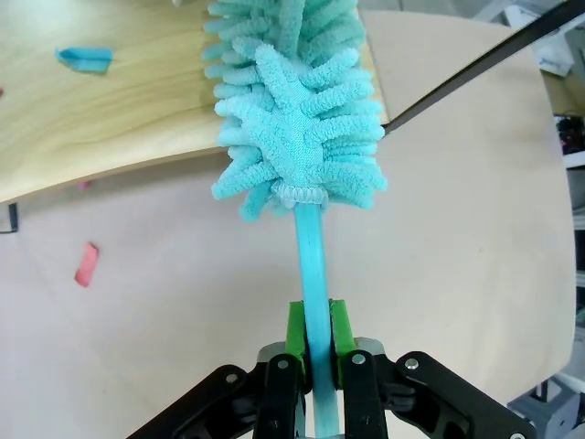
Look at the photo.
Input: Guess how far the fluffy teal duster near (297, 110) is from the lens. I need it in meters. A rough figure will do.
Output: 0.10m
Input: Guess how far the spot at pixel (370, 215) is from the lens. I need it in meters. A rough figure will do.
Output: 0.37m
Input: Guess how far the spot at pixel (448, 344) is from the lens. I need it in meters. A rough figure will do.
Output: 0.38m
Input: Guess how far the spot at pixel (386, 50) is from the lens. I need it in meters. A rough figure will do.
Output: 0.37m
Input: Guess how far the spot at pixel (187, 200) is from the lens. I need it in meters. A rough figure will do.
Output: 0.34m
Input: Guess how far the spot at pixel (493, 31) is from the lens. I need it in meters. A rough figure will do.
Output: 0.40m
